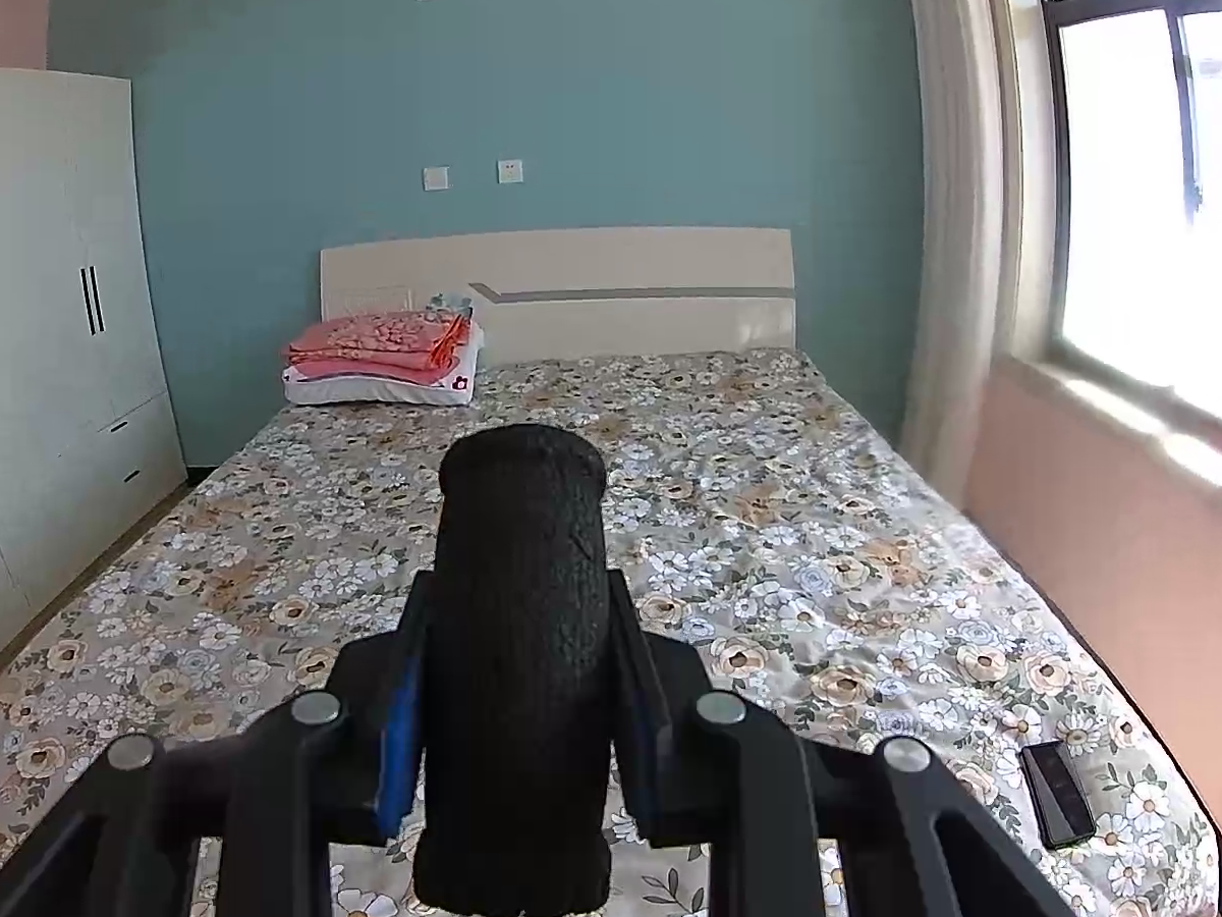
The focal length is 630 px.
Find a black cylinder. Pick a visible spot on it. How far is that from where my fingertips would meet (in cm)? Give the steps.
Where the fingertips would meet: pixel (523, 601), depth ~ 13.1 cm
Black cylinder: pixel (519, 668), depth ~ 8.7 cm
Forward = object depth - fingertip depth = 8.7 - 13.1 = -4.4 cm
Right of the fingertips ~ -0.1 cm
Down from the fingertips ~ -0.1 cm
Total distance = sqrt(forward**2 + right**2 + down**2) = sqrt((-4.4)**2 + (-0.1)**2 + (-0.1)**2) = 4.4 cm
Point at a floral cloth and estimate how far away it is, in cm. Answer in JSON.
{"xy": [769, 535], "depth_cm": 110.4}
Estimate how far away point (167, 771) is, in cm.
6.2
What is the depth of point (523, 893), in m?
0.072
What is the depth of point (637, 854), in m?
0.527
